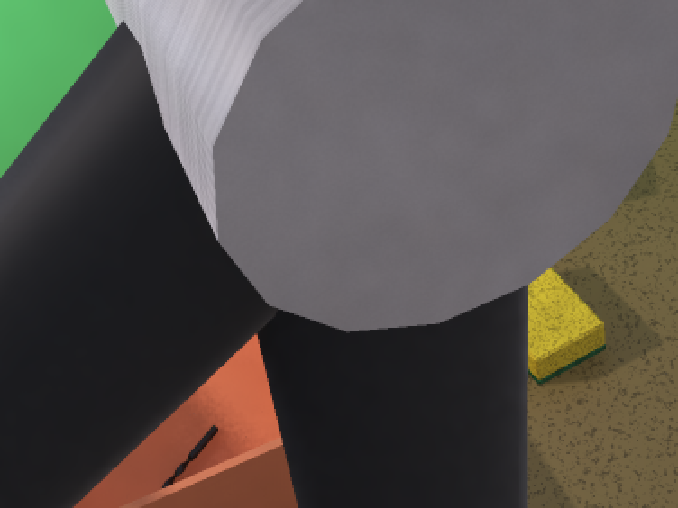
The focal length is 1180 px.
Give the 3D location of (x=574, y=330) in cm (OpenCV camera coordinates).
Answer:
(18.3, 6.0, 93.6)

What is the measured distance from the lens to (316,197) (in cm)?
23.5

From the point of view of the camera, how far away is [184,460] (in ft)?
3.15

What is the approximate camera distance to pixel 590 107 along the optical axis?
0.25 metres

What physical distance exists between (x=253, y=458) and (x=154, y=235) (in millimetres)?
555

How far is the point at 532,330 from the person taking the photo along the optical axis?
94.4 cm

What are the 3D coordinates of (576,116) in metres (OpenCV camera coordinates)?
(0.049, -0.029, 0.248)

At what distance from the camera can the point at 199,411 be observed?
0.99m

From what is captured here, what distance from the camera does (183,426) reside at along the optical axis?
38.76 inches

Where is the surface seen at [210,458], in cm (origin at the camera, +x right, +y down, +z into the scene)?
(-10.5, 16.6, 95.7)

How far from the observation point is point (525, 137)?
9.70 inches

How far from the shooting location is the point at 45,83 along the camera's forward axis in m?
1.53

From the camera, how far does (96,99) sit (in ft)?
0.90
